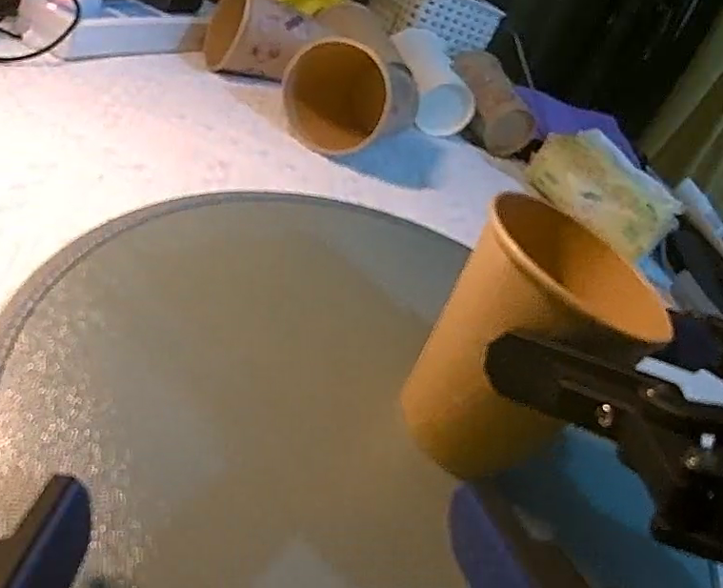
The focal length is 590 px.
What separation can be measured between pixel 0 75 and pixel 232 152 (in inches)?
5.80

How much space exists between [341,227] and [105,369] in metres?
0.155

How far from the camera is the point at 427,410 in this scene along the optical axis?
191 mm

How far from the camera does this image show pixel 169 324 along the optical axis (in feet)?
0.615

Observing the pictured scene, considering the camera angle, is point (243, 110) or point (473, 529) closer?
point (473, 529)

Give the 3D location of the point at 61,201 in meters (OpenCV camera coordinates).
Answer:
(-0.121, -0.040, 0.214)

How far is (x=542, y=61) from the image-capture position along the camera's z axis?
3.731 ft

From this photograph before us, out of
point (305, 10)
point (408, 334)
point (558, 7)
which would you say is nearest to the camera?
point (408, 334)

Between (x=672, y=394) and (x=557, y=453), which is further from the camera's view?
(x=557, y=453)

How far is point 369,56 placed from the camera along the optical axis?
33.1cm

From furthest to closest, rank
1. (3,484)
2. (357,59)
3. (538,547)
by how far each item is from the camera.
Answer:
(357,59)
(3,484)
(538,547)

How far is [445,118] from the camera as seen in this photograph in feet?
1.544

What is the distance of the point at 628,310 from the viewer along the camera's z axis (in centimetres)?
18.5

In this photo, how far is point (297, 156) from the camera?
342 mm

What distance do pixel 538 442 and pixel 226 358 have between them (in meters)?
0.108

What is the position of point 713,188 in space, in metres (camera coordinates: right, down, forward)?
(0.735, -0.226, 1.034)

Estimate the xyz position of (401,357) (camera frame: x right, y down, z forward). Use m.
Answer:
(0.016, 0.025, 0.230)

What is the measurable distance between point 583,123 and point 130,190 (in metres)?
0.563

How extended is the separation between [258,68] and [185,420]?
0.310 metres

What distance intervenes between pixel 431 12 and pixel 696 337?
1.342 ft

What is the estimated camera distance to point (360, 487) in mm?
171

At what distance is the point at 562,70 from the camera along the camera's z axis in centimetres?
112.9

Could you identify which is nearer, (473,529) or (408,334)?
(473,529)
